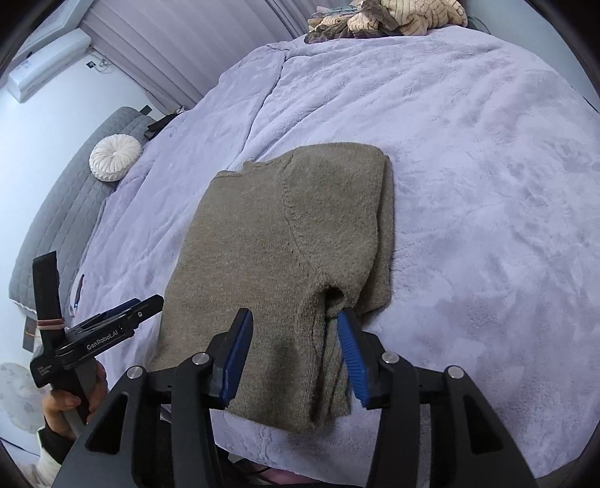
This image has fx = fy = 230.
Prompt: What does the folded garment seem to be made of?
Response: Knitted wool or a similar yarn

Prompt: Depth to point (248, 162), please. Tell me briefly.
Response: Somewhere near 31.2 cm.

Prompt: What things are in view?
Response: A folded garment, a bed with a soft cover, a round cushion, a padded headboard, curtains, a wall-mounted unit, a bundle of fabric, and two black grippers, one held by a hand.

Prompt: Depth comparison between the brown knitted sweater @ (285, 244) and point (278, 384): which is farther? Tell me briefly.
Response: I think the brown knitted sweater @ (285, 244).

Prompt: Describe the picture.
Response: A gripper with blue-padded jaws reaches toward a folded brown sweater on a lilac-covered bed, while a hand holds another black gripper at the left.

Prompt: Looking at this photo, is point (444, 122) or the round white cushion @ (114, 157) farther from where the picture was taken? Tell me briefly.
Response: That's the round white cushion @ (114, 157).

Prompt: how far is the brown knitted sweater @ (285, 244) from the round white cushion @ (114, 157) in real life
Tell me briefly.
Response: Straight line: 146.3 cm.

